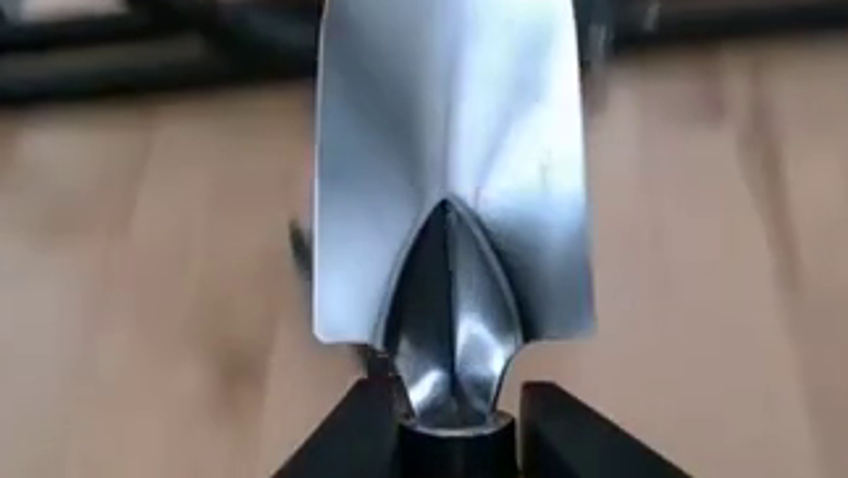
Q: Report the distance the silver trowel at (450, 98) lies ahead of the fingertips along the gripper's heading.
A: 0.9 centimeters
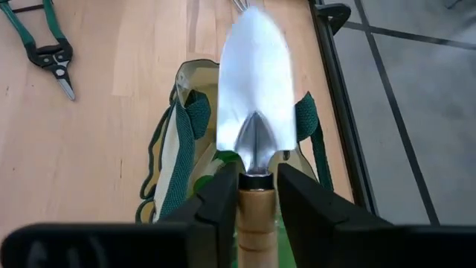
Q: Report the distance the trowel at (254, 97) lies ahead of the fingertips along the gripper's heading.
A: 0.8 centimeters
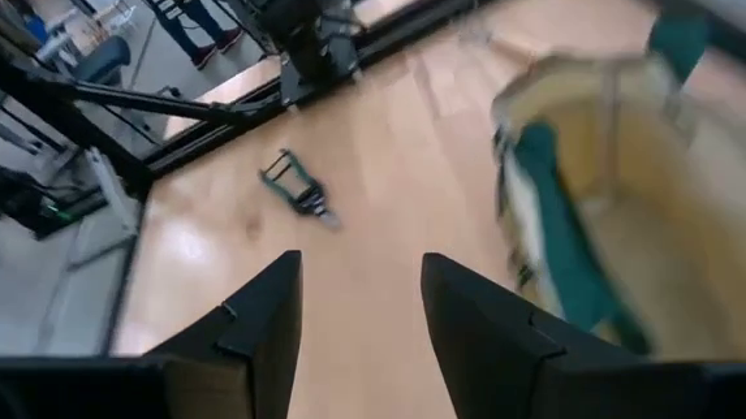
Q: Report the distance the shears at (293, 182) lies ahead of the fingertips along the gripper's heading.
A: 42.4 centimeters
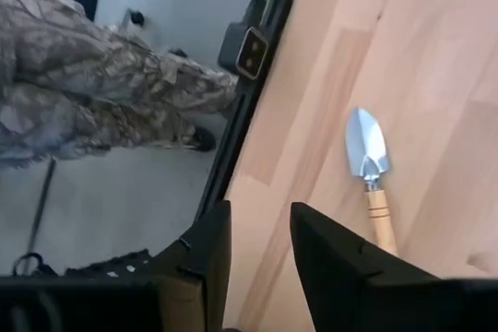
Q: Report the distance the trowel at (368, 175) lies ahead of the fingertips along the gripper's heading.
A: 16.7 centimeters
